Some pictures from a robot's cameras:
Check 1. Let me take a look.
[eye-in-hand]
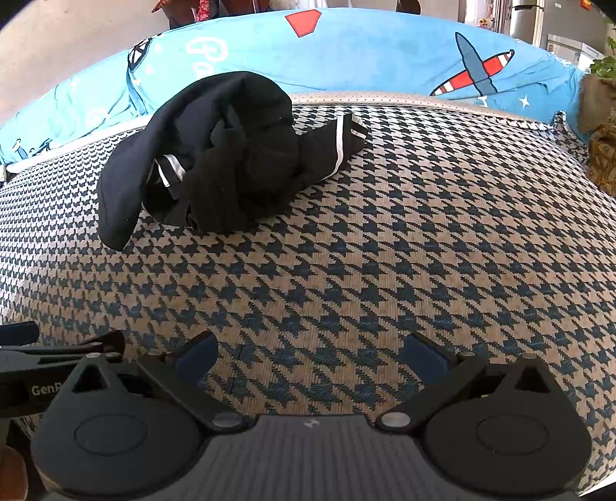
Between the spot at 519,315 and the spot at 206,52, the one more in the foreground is the spot at 519,315.
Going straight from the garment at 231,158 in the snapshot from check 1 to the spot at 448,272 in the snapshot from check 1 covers seven inches.
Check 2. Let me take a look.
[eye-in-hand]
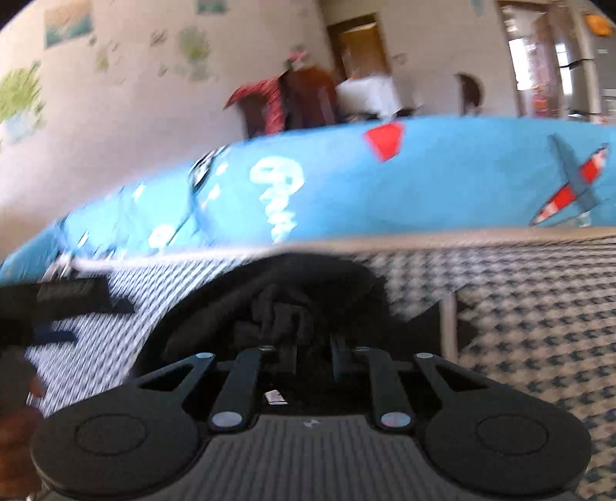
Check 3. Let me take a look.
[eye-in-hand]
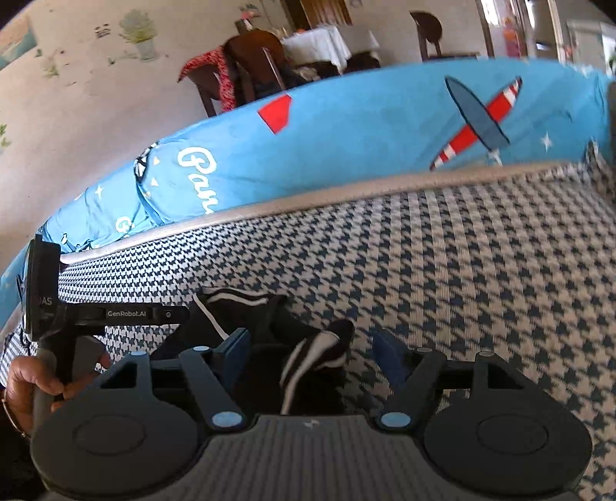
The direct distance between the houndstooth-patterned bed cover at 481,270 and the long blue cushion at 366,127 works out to ten inches.
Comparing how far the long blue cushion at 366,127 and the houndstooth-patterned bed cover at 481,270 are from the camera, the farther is the long blue cushion.
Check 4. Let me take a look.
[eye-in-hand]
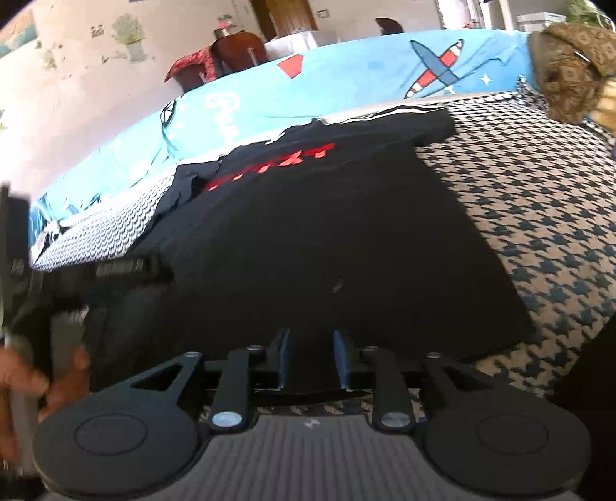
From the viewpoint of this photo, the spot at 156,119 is twenty-three inches away.
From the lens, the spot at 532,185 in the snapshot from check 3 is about twelve inches away.
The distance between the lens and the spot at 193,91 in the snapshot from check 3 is sixty-five inches.
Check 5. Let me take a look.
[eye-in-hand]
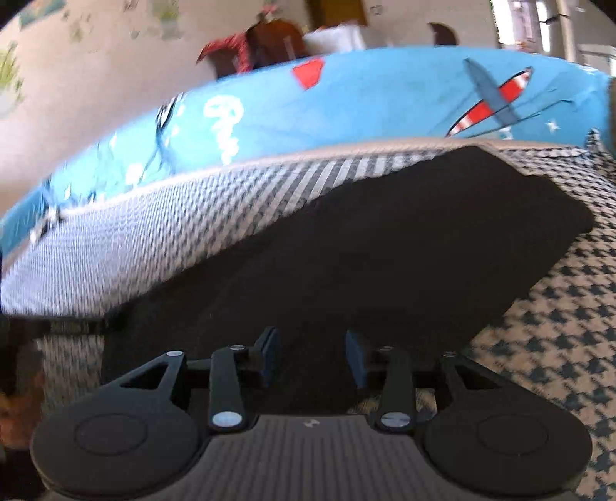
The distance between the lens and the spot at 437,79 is fourteen inches.
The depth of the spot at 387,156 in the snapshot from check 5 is sixteen inches.
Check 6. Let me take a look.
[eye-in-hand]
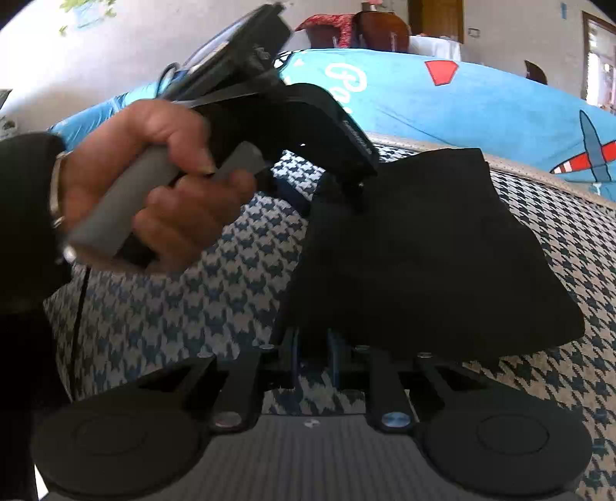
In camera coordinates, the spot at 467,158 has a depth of ten inches.
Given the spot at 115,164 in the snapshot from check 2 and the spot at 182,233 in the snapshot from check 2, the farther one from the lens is the spot at 115,164 in the snapshot from check 2.
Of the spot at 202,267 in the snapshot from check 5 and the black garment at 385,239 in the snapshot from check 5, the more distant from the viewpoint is the spot at 202,267 in the snapshot from check 5.
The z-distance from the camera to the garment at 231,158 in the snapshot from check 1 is seven inches.
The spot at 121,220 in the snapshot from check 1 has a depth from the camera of eight inches.
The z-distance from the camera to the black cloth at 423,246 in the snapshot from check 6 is eight inches.
